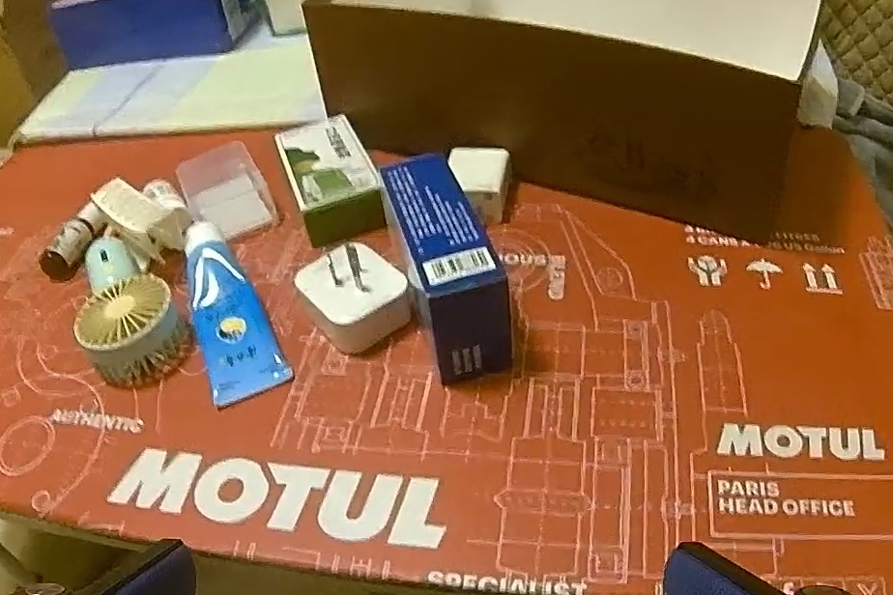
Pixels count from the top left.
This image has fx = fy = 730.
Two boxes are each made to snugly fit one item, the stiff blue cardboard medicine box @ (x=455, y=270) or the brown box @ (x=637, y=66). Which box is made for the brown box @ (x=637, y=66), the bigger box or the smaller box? The bigger box.
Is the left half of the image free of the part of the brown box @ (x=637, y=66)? Yes.
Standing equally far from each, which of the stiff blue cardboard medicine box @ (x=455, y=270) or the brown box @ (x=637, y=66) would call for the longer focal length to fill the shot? The stiff blue cardboard medicine box.
